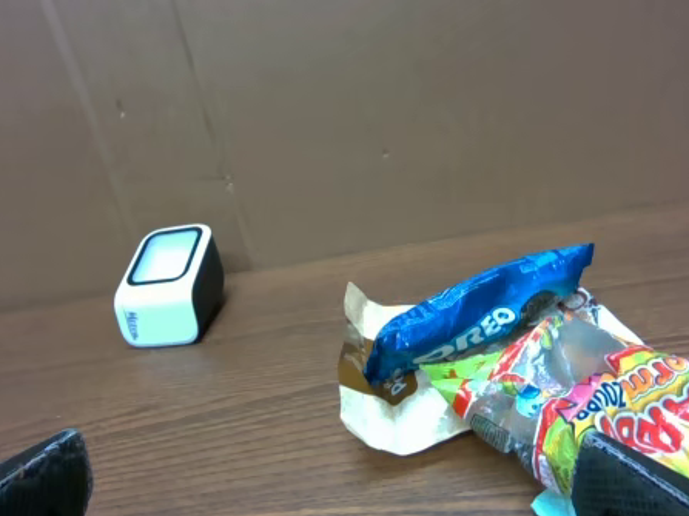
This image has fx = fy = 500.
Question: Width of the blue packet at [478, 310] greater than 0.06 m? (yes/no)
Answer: No.

